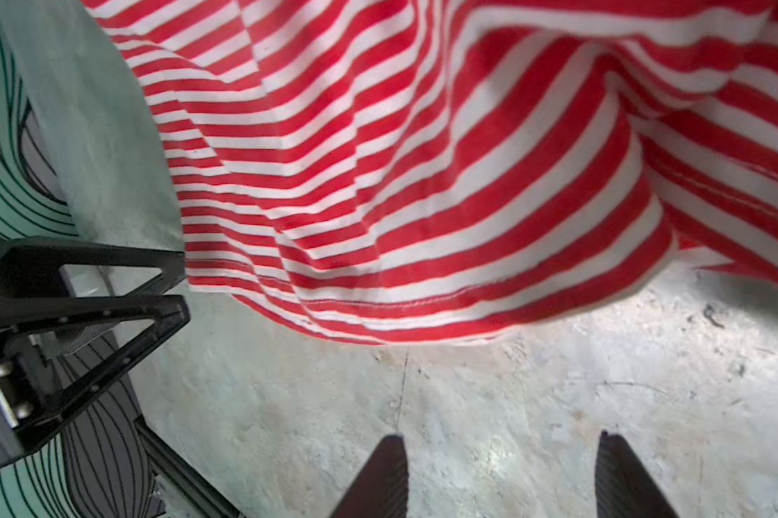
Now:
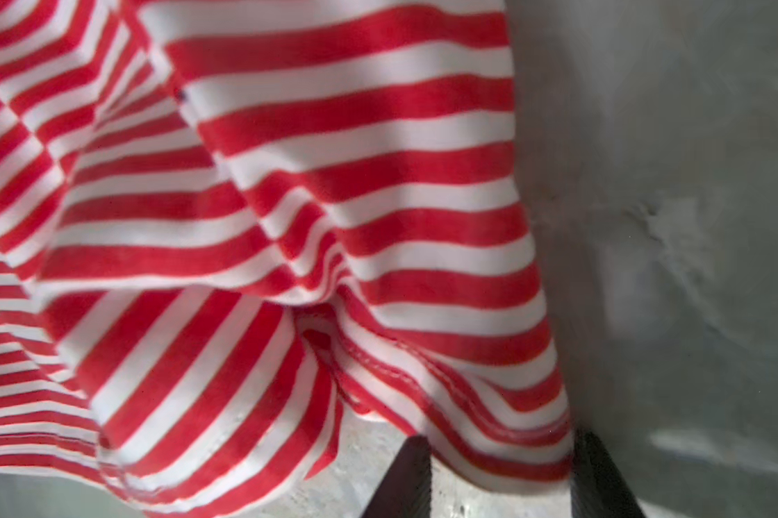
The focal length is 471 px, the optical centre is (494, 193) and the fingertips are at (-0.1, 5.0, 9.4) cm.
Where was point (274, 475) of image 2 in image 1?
[625, 274]
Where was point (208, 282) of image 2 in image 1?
[642, 38]
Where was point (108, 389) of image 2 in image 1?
[510, 142]
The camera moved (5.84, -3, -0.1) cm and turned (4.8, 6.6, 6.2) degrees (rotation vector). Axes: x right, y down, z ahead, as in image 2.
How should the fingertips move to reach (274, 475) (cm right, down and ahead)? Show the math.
Match in image 1: (625, 274)
Lens distortion: small
Without the rotation = (625, 274) rotated by (-4.8, -6.6, -6.2) degrees = (580, 301)
Shift in x = 580 - 274 = 306 px
Pixels from centre = 580 - 494 = 86 px
Depth = (focal length * move right - pixels from centre * move ahead) / shift = (471 * 5.84 - 86 * (-0.1)) / 306 = (2750.64 - (-8.6)) / 306 = 2759.24 / 306 = 9.0 cm
Right of the camera ~ -4.3 cm
Down from the camera ~ 5.1 cm
Offset = (right, down, depth) - fingertips = (-4.3, 5.1, 9.0) - (-0.1, 5.0, 9.4) = (-4.2, 0.1, -0.4) cm
Between the fingers? maybe
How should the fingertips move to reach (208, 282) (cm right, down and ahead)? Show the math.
Match in image 1: (642, 38)
Lens distortion: small
Without the rotation = (642, 38) rotated by (-4.8, -6.6, -6.2) degrees = (567, 73)
Shift in x = 567 - 208 = 359 px
Pixels from centre = 567 - 494 = 73 px
Depth = (focal length * move right - pixels from centre * move ahead) / shift = (471 * 5.84 - 73 * (-0.1)) / 359 = (2750.64 - (-7.3)) / 359 = 2757.94 / 359 = 7.7 cm
Right of the camera = (x - centre x) * depth / focal length = (208 - 494) * 7.7 / 471 = -4.7 cm
Down from the camera = (y - centre y) * depth / focal length = (282 - 193) * 7.7 / 471 = 1.5 cm
Offset = (right, down, depth) - fingertips = (-4.7, 1.5, 7.7) - (-0.1, 5.0, 9.4) = (-4.6, -3.5, -1.7) cm
Between the fingers? no
